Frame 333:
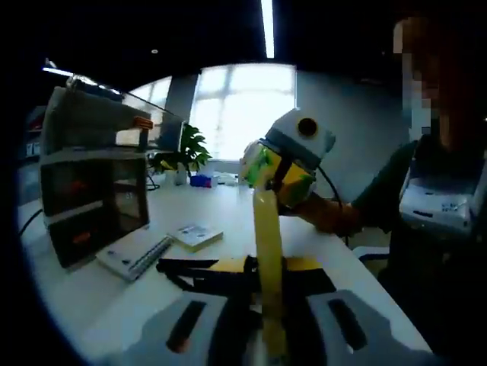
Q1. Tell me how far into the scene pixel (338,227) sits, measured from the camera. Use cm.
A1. Roughly 32.5 cm from the viewpoint.

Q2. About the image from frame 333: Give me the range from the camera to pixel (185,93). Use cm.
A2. Estimated at 228.0 cm.

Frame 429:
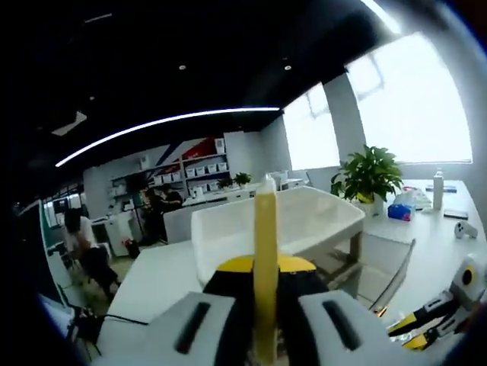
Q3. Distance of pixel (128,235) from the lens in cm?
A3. Estimated at 220.5 cm.

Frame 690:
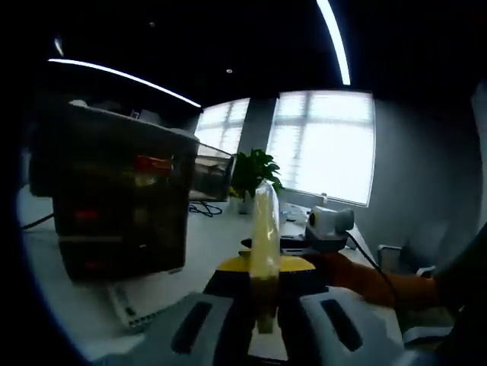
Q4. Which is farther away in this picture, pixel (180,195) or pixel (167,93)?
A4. The farther one is pixel (167,93).

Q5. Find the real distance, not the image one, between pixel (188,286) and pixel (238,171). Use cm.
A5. That's roughly 68.1 cm.

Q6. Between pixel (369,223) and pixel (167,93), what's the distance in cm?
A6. Best guess: 452.6 cm.

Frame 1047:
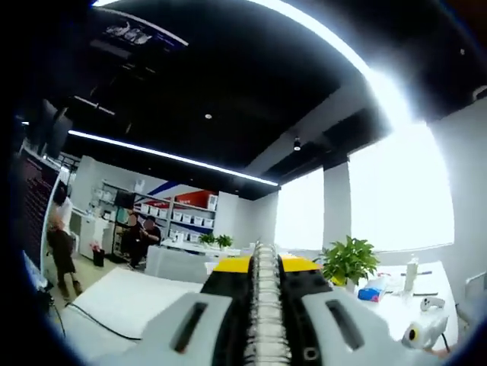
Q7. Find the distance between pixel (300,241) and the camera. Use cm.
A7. The camera is 331.4 cm from pixel (300,241).

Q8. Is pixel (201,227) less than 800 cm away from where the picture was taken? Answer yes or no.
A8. Yes.

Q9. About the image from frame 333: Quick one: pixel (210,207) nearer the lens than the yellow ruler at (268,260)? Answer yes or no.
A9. No.

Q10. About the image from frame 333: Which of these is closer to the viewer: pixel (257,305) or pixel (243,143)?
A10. Pixel (257,305) is closest.

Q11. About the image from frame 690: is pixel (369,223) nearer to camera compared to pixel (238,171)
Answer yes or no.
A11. No.

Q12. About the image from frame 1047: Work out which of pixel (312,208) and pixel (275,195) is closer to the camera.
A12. Pixel (312,208) is the nearer one.

